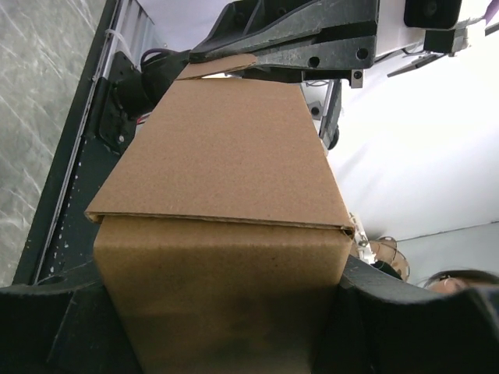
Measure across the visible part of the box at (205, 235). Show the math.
Actual size ≈ 6.0 cm
Opposite edges: (101, 275), (336, 186)
Size in pixels = √((336 − 101)² + (275 − 186)²) = 251 px
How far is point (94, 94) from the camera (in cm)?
46.8
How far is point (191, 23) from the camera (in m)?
0.714
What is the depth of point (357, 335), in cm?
6.2
